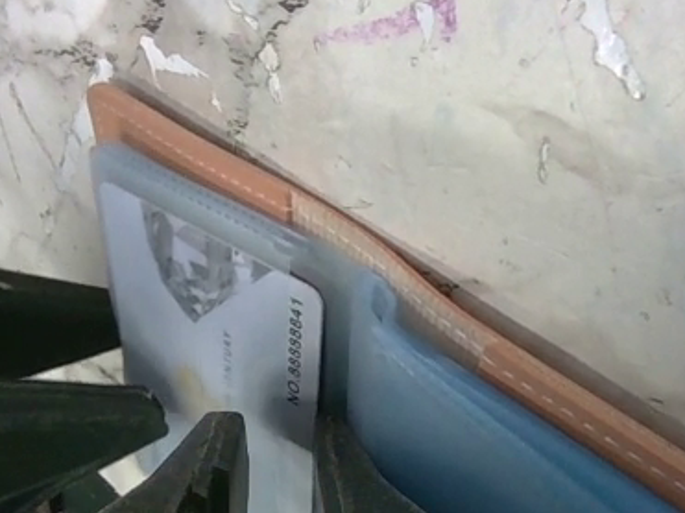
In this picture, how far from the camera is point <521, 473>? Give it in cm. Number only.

11.1

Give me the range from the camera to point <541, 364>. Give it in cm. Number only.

10.7

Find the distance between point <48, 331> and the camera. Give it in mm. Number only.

178

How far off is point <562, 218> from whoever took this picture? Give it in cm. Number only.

9.7

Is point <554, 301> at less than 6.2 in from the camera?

Yep

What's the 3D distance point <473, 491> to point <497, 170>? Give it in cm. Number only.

5.0

